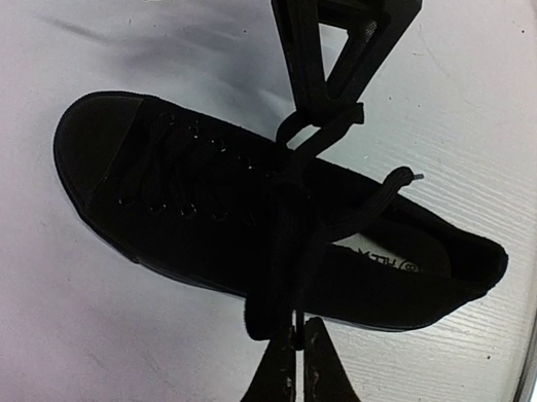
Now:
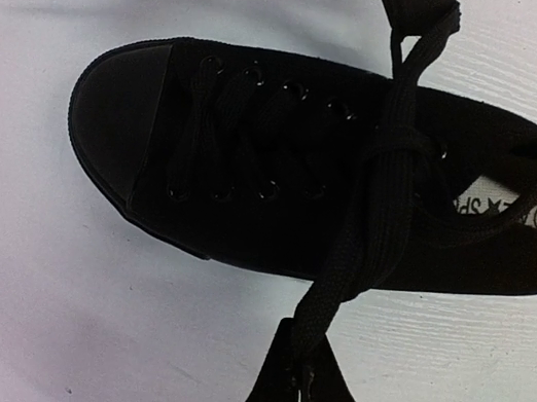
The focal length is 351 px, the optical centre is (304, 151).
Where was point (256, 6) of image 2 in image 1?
[210, 84]
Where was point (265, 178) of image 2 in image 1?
[187, 200]
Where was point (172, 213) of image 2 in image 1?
[117, 216]
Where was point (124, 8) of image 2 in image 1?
[112, 63]
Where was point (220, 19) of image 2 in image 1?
[181, 88]
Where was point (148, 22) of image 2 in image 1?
[127, 78]
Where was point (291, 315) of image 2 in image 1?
[193, 322]
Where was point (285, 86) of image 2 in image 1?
[212, 141]
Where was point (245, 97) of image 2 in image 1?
[184, 143]
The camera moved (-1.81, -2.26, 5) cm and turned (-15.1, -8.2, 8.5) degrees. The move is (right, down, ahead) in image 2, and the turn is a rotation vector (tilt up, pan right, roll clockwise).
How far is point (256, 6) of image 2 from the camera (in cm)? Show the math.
Same point in image 1: (210, 84)
Lens distortion: too large to triangulate
Estimated depth ≈ 17.4 cm
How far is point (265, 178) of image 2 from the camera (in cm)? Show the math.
Same point in image 1: (187, 200)
Lens distortion: small
Without the rotation = (187, 200) rotated by (15.1, 8.2, -8.5) degrees = (243, 120)
Disparity in y = 120 − 178 = -58 px
Pixels from centre = 120 − 151 = -31 px
Depth = (focal length × move down − pixels from centre × move ahead) / disparity = (351 × (-2.26) − (-31) × 5) / (-58) = (-793.26 − (-155)) / (-58) = -638.26 / (-58) = 11.0 cm
